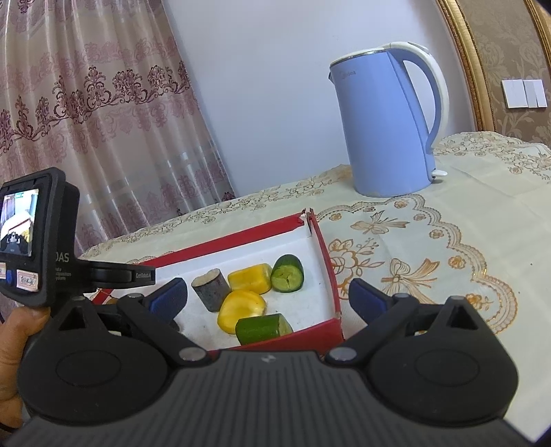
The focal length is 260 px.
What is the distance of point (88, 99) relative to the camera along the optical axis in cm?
84.8

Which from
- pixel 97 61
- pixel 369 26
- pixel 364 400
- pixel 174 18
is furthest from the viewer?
pixel 174 18

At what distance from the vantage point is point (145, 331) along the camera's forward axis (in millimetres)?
64

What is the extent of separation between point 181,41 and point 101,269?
1488 mm

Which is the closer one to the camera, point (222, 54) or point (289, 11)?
point (289, 11)

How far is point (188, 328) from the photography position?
0.24m

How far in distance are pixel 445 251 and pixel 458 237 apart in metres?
0.03

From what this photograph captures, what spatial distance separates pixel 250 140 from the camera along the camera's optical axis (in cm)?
127.3

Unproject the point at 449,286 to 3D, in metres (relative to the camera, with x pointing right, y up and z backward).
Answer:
(0.152, -0.057, -0.170)

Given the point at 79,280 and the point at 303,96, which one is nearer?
the point at 79,280

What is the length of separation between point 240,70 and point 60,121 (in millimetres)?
872

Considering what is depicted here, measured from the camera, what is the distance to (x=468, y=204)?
0.849 ft

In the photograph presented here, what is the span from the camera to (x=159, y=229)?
0.64 metres

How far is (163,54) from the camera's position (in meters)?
1.13

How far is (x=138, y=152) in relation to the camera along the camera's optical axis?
41.37 inches

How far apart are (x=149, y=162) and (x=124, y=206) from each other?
23.6 cm

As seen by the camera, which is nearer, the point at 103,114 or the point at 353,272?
the point at 353,272

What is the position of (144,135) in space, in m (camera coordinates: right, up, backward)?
(-0.590, 0.398, -1.081)

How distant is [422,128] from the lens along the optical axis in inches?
12.78

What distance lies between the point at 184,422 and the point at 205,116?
146.5 cm

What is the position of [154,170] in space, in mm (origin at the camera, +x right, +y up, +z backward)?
(-540, 231, -1128)

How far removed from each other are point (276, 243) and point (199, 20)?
1362 mm

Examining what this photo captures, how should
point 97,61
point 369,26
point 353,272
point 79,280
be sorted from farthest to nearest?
point 97,61
point 369,26
point 353,272
point 79,280
